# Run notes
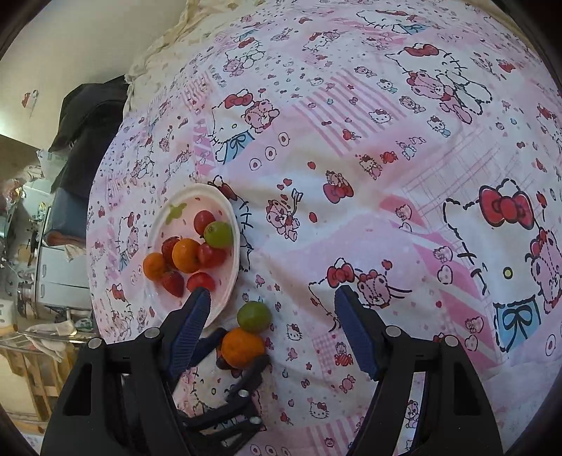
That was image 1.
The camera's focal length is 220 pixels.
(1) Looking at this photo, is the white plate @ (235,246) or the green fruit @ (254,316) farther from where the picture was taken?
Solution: the white plate
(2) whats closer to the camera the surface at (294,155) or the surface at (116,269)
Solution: the surface at (294,155)
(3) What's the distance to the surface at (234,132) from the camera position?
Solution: approximately 10.8 in
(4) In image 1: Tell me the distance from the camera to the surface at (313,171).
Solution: approximately 7.9 in
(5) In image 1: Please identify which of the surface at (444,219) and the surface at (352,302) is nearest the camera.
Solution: the surface at (352,302)
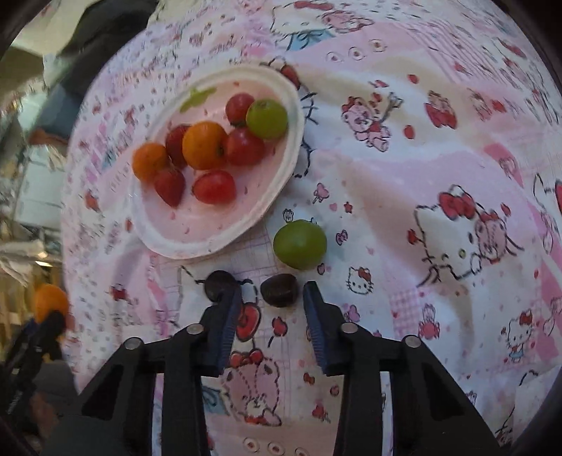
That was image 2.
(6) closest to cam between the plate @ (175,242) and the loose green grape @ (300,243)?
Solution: the loose green grape
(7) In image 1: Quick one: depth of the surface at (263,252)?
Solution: approximately 8.4 in
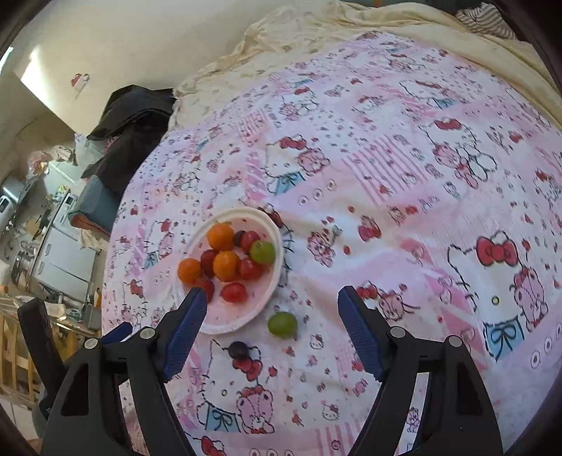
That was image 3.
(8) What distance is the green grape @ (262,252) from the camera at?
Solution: approximately 10.7 in
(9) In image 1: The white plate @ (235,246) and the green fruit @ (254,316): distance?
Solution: approximately 3.0 in
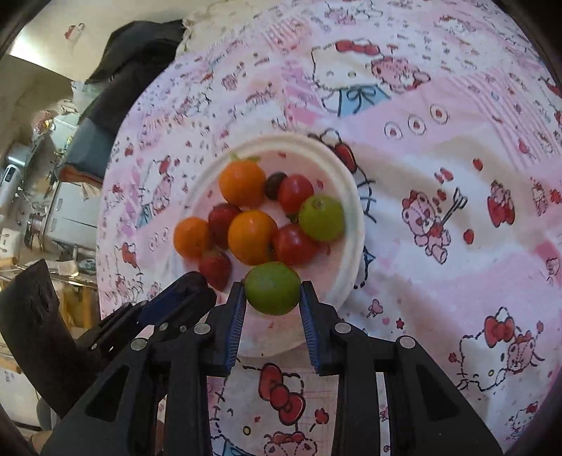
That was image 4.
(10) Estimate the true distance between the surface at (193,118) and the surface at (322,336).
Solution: approximately 14.3 in
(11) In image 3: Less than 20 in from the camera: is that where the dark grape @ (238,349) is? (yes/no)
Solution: yes
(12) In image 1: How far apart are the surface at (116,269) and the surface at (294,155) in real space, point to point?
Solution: approximately 16.3 in
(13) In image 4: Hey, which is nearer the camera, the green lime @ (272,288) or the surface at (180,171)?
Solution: the green lime @ (272,288)
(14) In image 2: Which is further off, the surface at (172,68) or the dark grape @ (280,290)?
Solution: the surface at (172,68)
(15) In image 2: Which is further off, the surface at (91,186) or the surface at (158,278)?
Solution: the surface at (91,186)
